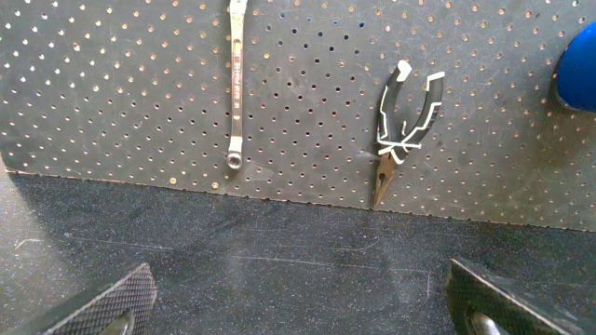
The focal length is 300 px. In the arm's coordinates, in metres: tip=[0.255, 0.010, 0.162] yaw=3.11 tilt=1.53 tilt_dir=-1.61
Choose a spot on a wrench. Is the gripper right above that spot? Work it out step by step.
Wrench: at (237, 84)
Spot straight below the gripper: below the picture
Error right in the picture ≈ -0.072 m
Error up in the picture ≈ 0.243 m
Picture right, in the arm's axes = (cos(yaw), sin(yaw)) = (cos(3.11), sin(3.11)) = (-1.000, 0.032)
Picture up, in the arm's axes = (-sin(yaw), cos(yaw)) = (-0.032, -1.000)
Move = error right × picture right + error up × picture up = -0.072 × (-1.000, 0.032) + 0.243 × (-0.032, -1.000) = (0.064, -0.245) m
New position = tip + move = (0.255, 0.010) + (0.064, -0.245) = (0.319, -0.235) m
Length of the move = √(0.064² + (-0.245)²) = 0.253 m
Lined up (within 0.02 m)? 0.253 ≥ 0.02, so no
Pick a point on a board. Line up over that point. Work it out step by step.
Board: at (307, 140)
Spot straight below the gripper: below the picture
Error right in the picture ≈ 0.010 m
Error up in the picture ≈ 0.253 m
Picture right, in the arm's axes = (cos(yaw), sin(yaw)) = (cos(3.11), sin(3.11)) = (-1.000, 0.032)
Picture up, in the arm's axes = (-sin(yaw), cos(yaw)) = (-0.032, -1.000)
Move = error right × picture right + error up × picture up = 0.010 × (-1.000, 0.032) + 0.253 × (-0.032, -1.000) = (-0.018, -0.253) m
New position = tip + move = (0.255, 0.010) + (-0.018, -0.253) = (0.237, -0.243) m
Length of the move = √((-0.018)² + (-0.253)²) = 0.254 m
Lined up before the move (within 0.02 m)? 0.254 ≥ 0.02, so no
